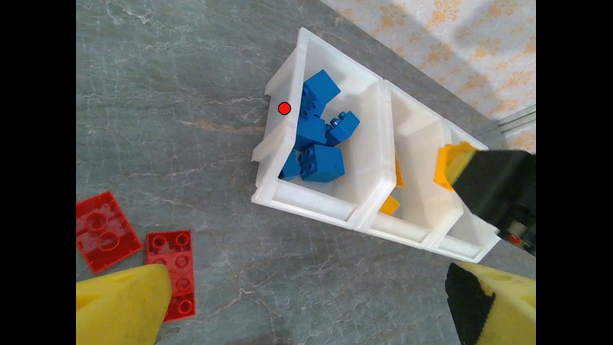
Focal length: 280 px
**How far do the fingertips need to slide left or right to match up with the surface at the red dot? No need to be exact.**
Left by 2 cm.

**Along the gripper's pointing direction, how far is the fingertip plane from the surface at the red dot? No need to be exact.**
19 cm.

